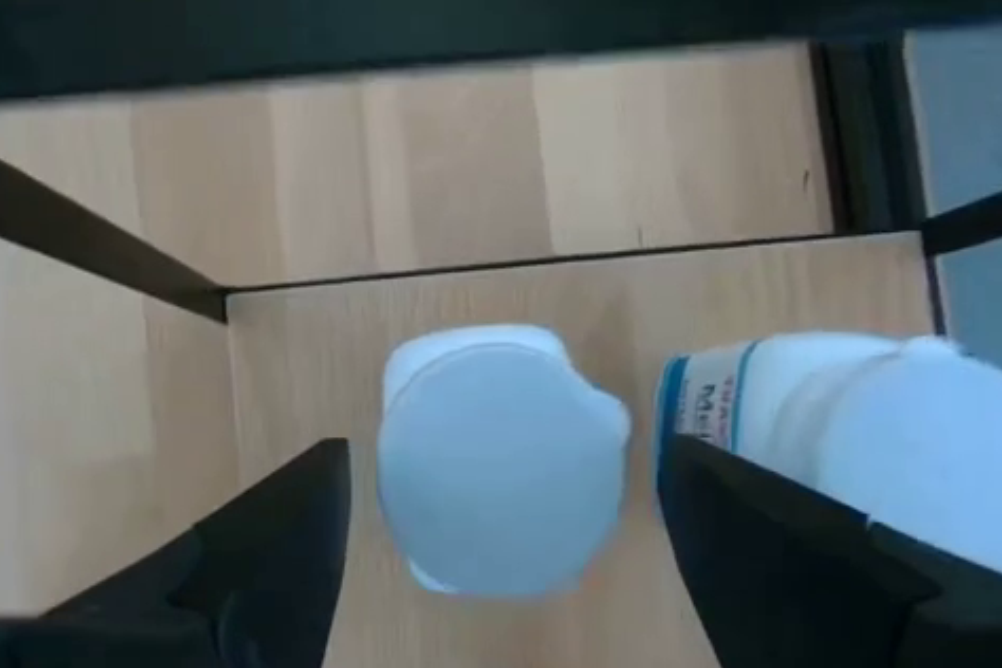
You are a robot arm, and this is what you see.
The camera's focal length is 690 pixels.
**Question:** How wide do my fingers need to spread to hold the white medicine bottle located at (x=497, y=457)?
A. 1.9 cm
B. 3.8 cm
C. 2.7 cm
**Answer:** B.

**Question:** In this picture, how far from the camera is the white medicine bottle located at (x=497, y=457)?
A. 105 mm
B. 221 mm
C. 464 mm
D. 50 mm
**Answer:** A.

